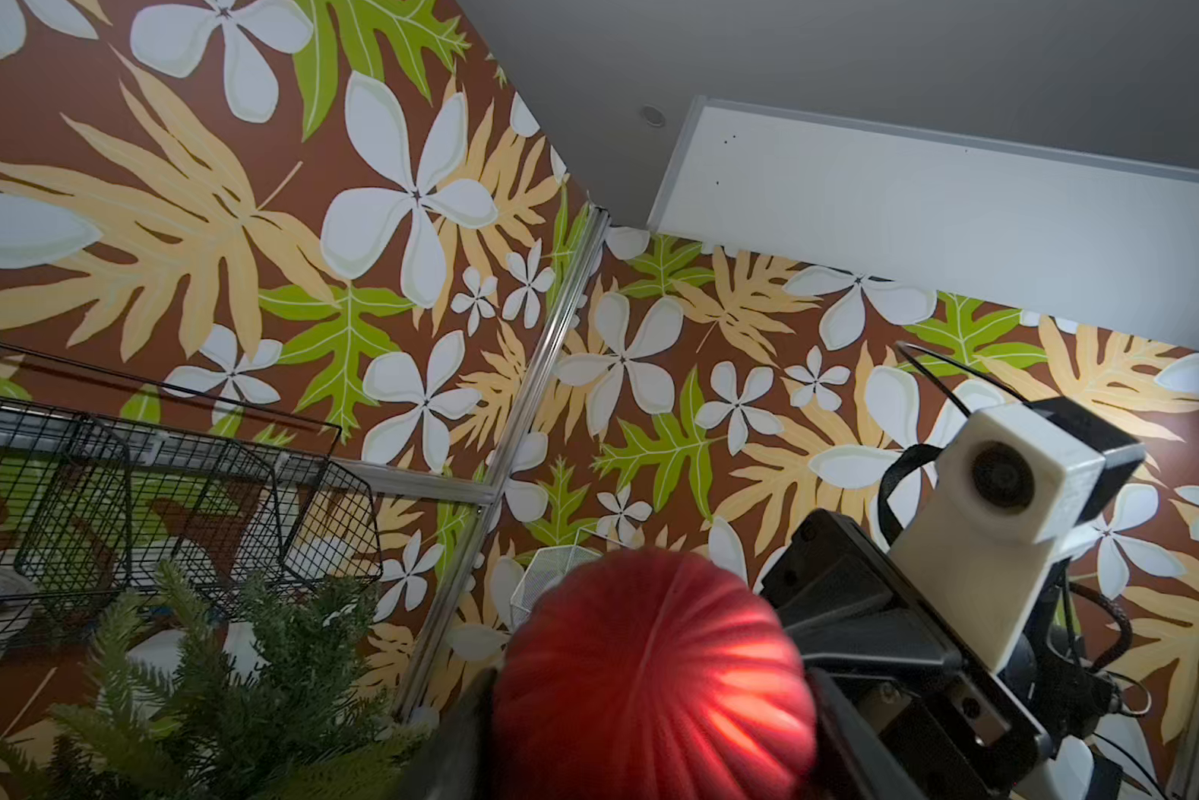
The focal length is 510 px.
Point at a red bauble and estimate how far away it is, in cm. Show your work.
Position in the image: (650, 704)
Edges: (493, 711), (814, 711)
Size in the image = 814 − 493 = 321 px
True size ≈ 4.6 cm
Distance from the camera = focal length × true size / size in the image = 510 × 4.6 / 321 = 7.3 cm
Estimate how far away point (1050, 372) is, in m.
0.71
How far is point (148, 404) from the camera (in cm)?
47.2
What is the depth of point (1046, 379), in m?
0.71
